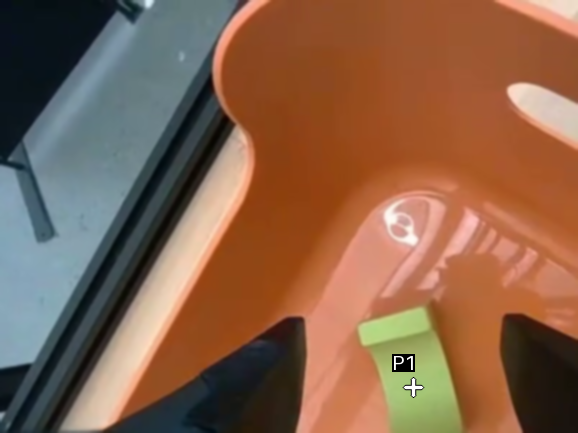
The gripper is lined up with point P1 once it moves 0 inches to the right and 2 inches down.
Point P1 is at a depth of 8 inches.
